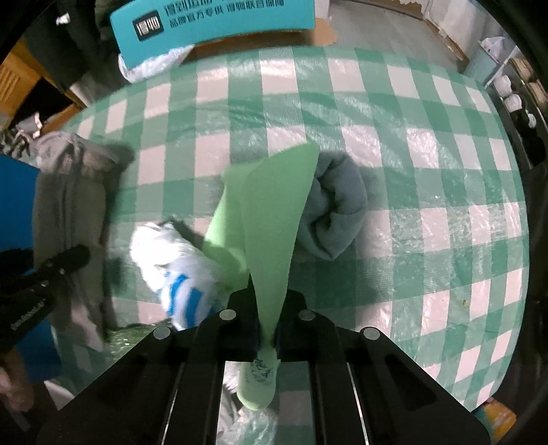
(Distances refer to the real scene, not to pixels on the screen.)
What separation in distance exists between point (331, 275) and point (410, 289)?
67 mm

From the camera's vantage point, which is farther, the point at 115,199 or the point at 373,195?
the point at 115,199

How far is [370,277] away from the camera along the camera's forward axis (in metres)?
0.134

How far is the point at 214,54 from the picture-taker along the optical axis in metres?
0.284

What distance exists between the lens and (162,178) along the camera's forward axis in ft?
0.532

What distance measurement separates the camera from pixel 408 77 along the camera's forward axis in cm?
13.2

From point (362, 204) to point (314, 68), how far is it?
0.130 m

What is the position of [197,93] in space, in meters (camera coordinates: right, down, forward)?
(-0.061, -0.116, 0.160)

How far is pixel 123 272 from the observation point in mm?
155

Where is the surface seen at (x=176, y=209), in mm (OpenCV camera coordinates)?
(-71, -10, 158)

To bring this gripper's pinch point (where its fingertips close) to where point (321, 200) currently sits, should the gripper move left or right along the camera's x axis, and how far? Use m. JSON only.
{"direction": "right", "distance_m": 0.029}

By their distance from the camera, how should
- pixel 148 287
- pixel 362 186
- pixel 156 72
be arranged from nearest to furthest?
pixel 362 186 < pixel 148 287 < pixel 156 72

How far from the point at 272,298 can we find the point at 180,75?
208 mm

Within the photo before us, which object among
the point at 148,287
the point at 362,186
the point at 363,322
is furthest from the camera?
the point at 148,287

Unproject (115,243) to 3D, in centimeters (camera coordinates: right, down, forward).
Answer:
(-13.7, 2.1, 15.9)

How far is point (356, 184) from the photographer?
102 mm

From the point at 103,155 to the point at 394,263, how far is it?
10.41 inches

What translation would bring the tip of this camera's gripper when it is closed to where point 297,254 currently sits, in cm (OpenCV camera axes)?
(2.1, -1.4, 1.5)

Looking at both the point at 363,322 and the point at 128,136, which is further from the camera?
the point at 128,136

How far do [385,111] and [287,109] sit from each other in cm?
8.5

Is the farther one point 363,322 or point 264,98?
point 264,98

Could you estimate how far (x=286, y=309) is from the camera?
8.6 cm

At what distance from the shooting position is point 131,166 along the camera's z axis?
16.6cm

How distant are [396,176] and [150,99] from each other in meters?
0.238

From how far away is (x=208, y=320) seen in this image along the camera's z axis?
75mm

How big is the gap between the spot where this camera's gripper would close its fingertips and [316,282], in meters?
0.037

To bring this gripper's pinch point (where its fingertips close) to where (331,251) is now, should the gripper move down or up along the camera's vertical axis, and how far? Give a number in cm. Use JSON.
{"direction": "up", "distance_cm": 2.0}
